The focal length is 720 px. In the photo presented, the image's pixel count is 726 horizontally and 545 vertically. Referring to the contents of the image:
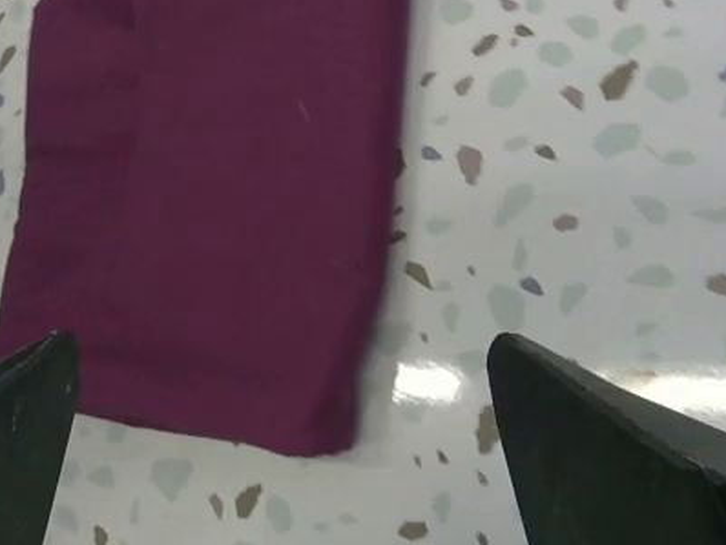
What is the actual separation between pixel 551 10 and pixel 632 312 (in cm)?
15.1

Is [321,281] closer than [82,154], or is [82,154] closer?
[321,281]

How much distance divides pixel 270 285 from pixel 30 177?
0.202 metres

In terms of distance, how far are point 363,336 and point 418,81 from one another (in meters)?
0.134

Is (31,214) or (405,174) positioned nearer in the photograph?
(405,174)

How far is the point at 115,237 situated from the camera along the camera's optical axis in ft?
1.290

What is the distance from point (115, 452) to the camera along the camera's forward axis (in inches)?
15.71

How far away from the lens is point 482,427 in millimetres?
319

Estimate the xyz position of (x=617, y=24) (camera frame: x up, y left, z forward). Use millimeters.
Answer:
(114, -116, 339)

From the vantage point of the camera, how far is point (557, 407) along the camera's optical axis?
116 millimetres

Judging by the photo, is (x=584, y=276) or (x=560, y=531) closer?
(x=560, y=531)

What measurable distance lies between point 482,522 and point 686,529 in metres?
0.243

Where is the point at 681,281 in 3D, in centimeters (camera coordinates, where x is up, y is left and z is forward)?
(-0.4, -12.7, 30.2)

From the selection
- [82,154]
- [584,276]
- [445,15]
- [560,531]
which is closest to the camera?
[560,531]

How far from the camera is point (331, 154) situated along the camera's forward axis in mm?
357

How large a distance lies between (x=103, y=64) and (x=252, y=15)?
0.363 ft

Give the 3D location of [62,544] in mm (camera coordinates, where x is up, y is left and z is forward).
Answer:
(-158, 174, 400)

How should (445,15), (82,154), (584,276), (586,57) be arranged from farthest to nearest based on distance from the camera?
(82,154)
(445,15)
(586,57)
(584,276)

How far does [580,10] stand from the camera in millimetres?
347

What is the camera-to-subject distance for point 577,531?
109 millimetres

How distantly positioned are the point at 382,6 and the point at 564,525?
0.305 metres

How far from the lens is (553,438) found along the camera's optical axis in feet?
0.386

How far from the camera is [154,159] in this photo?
0.392m
